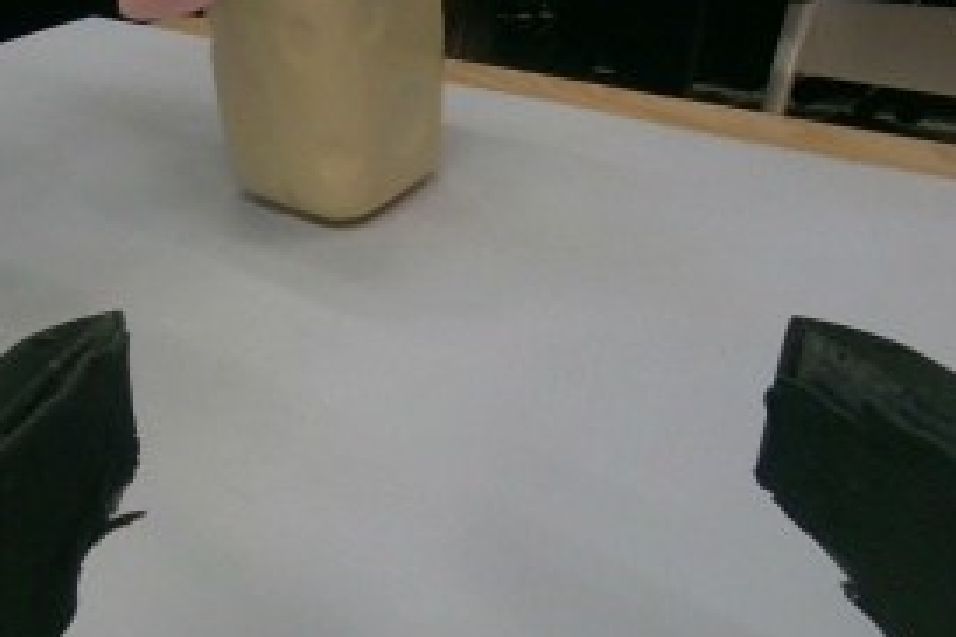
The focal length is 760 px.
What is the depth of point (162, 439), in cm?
23.9
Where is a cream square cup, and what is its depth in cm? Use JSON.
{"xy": [327, 8], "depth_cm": 28.1}
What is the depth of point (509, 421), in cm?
23.8
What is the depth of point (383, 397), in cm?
24.9
